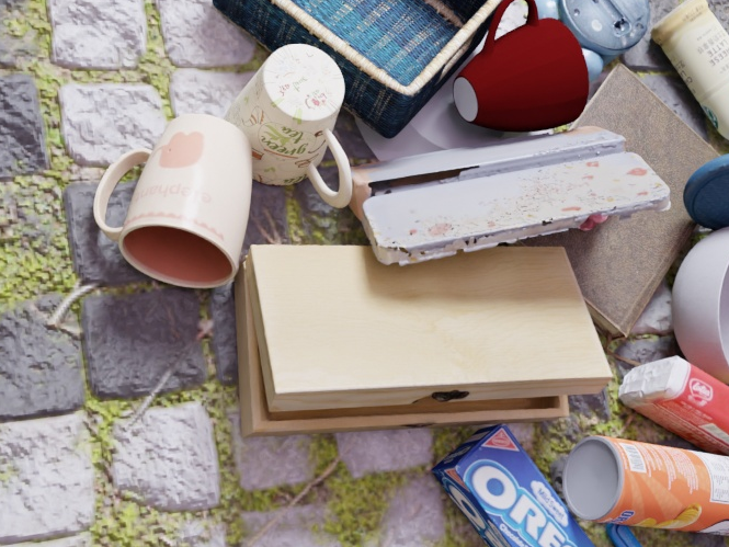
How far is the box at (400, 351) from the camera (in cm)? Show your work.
Opposite edges: (237, 342), (595, 325)
True size ~ 26.0 cm
Size in the image = sqrt((595 - 237)**2 + (342 - 325)**2) = 358 px
Focal length ~ 1010 px
Distance from the camera = focal length * true size / size in the image = 1010 * 26.0 / 358 = 73.4 cm
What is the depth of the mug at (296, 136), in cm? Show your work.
Opposite edges: (288, 44), (288, 185)
True size ~ 10.4 cm
Size in the image = 185 - 44 = 141 px
Distance from the camera = focal length * true size / size in the image = 1010 * 10.4 / 141 = 74.5 cm
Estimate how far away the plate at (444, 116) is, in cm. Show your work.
Opposite edges: (374, 156), (530, 133)
True size ~ 13.2 cm
Size in the image = sqrt((530 - 374)**2 + (156 - 133)**2) = 158 px
Distance from the camera = focal length * true size / size in the image = 1010 * 13.2 / 158 = 84.4 cm
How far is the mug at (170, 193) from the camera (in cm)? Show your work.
Opposite edges: (183, 114), (183, 288)
True size ~ 12.3 cm
Size in the image = 288 - 114 = 174 px
Distance from the camera = focal length * true size / size in the image = 1010 * 12.3 / 174 = 71.4 cm
